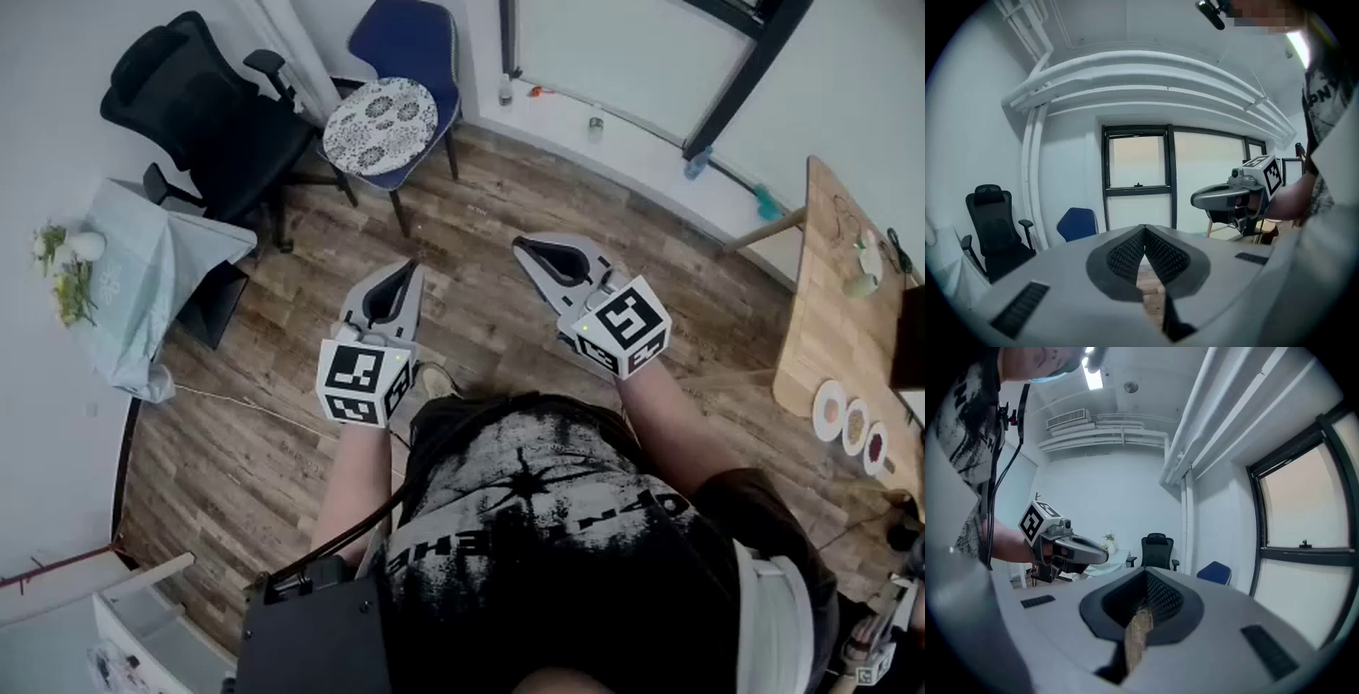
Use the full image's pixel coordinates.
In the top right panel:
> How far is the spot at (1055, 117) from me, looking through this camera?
About 38.7 in.
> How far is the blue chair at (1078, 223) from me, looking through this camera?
About 30.7 in.
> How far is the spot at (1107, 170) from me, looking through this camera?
About 51.0 in.
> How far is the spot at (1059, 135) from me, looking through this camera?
About 38.9 in.
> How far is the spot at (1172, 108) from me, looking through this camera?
About 42.6 in.
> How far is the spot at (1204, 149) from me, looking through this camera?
About 56.2 in.
